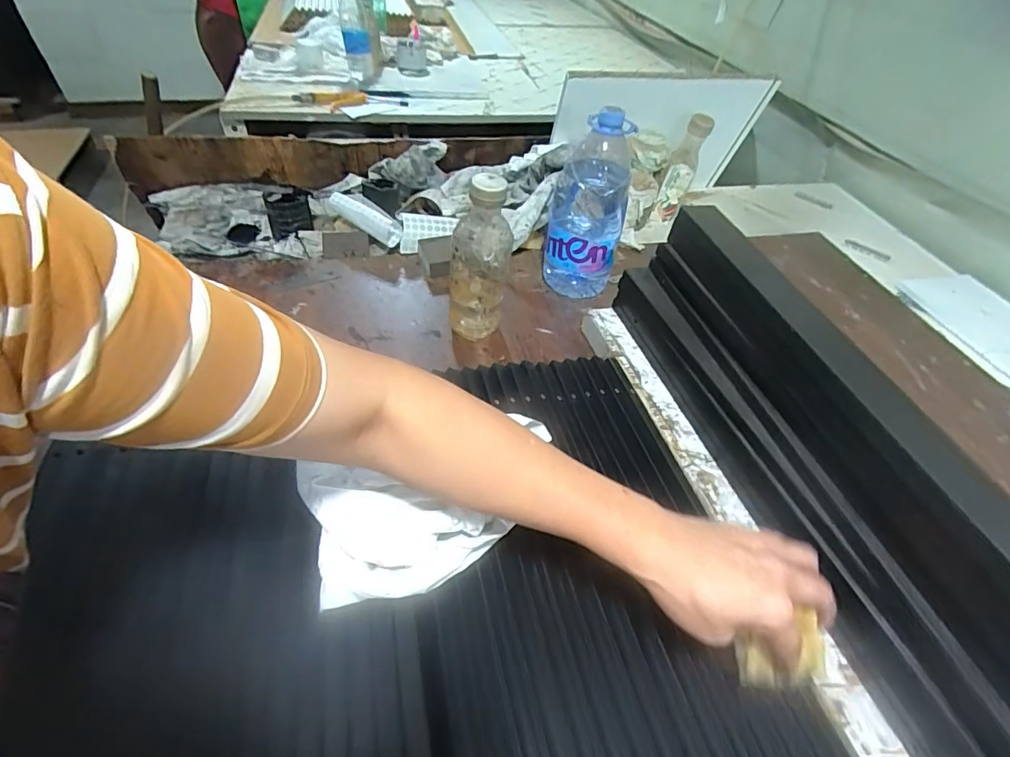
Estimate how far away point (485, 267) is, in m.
0.568
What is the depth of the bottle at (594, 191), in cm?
68.6
